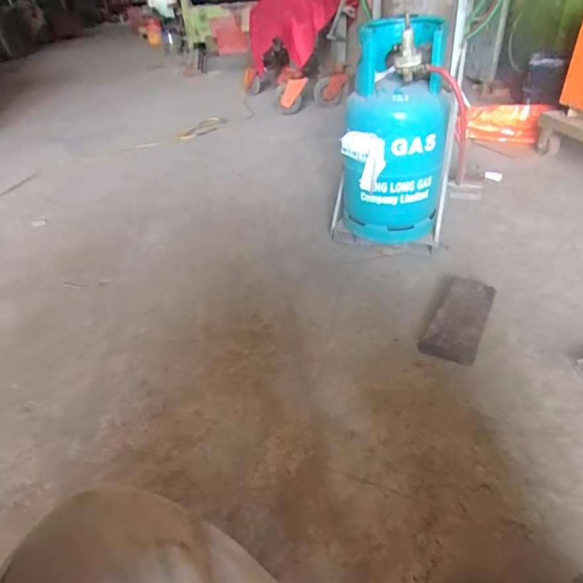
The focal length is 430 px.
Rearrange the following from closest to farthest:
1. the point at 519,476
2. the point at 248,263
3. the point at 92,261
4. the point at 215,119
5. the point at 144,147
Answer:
the point at 519,476 → the point at 248,263 → the point at 92,261 → the point at 144,147 → the point at 215,119

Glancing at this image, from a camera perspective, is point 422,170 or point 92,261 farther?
point 92,261

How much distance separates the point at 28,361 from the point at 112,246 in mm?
629

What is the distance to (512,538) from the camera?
658 mm

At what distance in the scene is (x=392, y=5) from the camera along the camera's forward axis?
117.6 centimetres

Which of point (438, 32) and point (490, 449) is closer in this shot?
point (490, 449)

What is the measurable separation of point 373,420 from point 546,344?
0.456 m

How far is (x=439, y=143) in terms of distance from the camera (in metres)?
1.148

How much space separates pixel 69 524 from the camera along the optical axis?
0.305 m

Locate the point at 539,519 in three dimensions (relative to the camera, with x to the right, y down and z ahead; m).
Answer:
(0.392, 0.362, 0.674)

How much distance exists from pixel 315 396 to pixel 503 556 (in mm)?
418

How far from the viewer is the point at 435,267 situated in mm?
1262

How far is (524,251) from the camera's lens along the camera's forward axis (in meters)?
1.291

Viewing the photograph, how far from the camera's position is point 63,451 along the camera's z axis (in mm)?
847

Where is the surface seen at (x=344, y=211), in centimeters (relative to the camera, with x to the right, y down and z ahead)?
(17.5, -26.6, 142.0)

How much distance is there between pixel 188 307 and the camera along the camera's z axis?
1222 mm

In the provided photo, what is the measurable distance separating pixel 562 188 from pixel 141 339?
1587 mm

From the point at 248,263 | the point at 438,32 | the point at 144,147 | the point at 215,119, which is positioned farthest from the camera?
the point at 215,119

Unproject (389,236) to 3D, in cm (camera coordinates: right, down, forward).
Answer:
(30.3, -17.0, 131.4)

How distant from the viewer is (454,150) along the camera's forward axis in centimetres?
129.3

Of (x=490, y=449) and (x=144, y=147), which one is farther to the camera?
(x=144, y=147)

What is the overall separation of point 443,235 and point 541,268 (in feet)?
0.975

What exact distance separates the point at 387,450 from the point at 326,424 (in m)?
0.127
